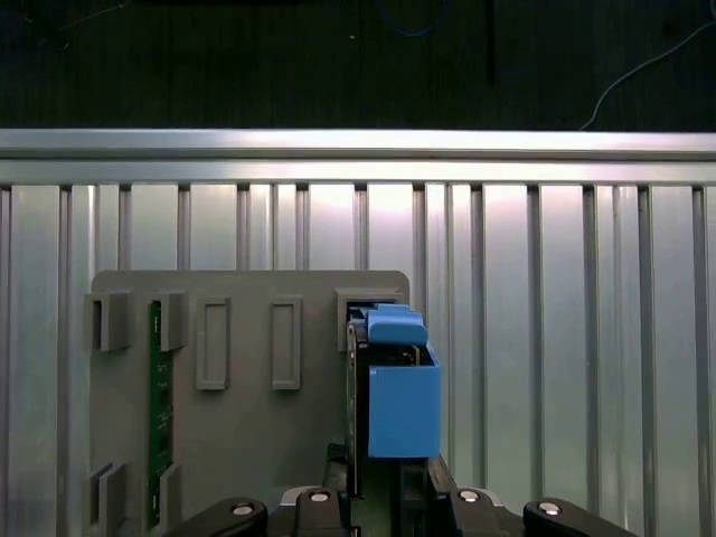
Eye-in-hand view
Along the camera's viewing axis, the spot at pixel (300, 323) is 11 inches out.
Between the spot at pixel (95, 125) and the spot at pixel (431, 254), the nearer to the camera turns out to be the spot at pixel (431, 254).
Relative to the camera, the spot at pixel (608, 461) sits at a depth of 12 inches.
Relative to the camera, the spot at pixel (194, 126) sits at a depth of 44 inches.
Of the spot at pixel (670, 120) and the spot at pixel (200, 175), the one nearer the lens is the spot at pixel (200, 175).
